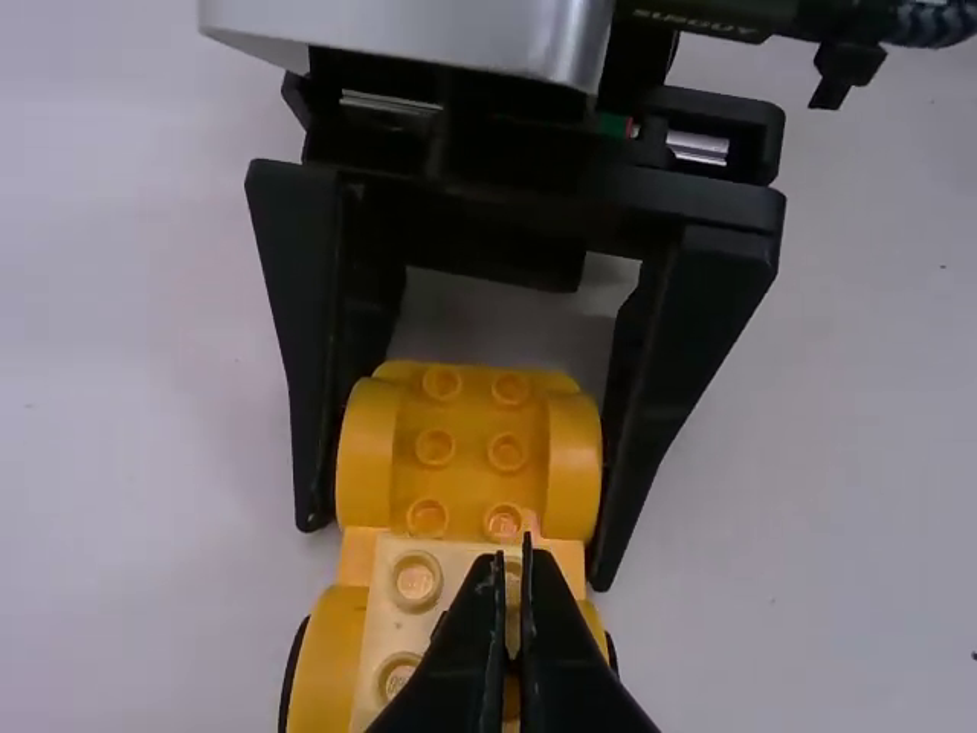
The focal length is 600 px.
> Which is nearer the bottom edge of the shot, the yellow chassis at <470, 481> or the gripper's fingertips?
the gripper's fingertips
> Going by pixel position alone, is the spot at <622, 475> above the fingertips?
yes
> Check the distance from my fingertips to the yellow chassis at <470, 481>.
3.3 centimetres
